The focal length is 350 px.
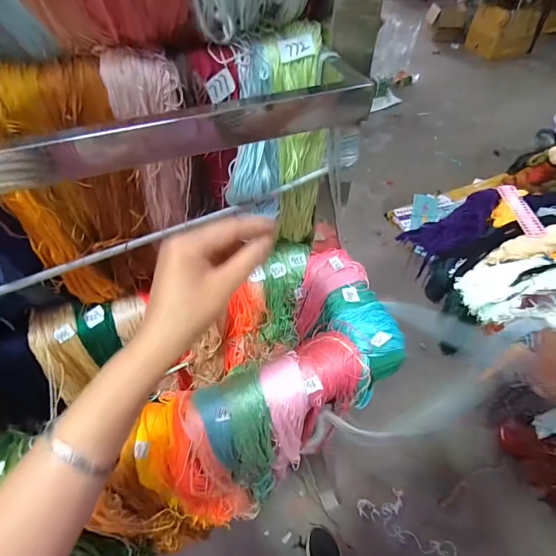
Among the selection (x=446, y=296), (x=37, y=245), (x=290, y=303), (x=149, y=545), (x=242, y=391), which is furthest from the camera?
(x=446, y=296)

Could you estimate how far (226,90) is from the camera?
32.6 cm

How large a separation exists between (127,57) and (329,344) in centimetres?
38.3

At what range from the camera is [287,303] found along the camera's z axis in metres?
0.566

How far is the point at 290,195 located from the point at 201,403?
0.284m

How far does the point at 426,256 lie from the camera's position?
1.119m

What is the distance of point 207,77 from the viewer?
0.311 meters

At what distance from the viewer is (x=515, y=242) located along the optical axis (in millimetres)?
1019

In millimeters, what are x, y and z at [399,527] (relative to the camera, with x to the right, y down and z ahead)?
(388, 800, 1113)

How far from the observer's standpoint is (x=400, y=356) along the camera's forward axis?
461 mm

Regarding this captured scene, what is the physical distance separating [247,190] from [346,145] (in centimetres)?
13.0

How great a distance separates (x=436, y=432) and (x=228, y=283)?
49.89 inches

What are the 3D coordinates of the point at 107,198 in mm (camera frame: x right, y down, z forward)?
(-176, -82, 358)

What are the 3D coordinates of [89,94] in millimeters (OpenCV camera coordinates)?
(-159, -155, 293)

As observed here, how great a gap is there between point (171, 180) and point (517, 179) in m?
1.336

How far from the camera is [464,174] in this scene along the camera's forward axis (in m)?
2.115

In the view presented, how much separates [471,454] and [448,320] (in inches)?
18.84

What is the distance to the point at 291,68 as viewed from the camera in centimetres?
32.9

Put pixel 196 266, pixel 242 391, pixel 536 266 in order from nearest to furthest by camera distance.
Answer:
1. pixel 196 266
2. pixel 242 391
3. pixel 536 266

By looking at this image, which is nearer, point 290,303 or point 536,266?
point 290,303

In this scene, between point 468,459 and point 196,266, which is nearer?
point 196,266

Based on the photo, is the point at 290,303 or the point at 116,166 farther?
the point at 290,303

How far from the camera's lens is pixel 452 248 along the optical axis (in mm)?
1077
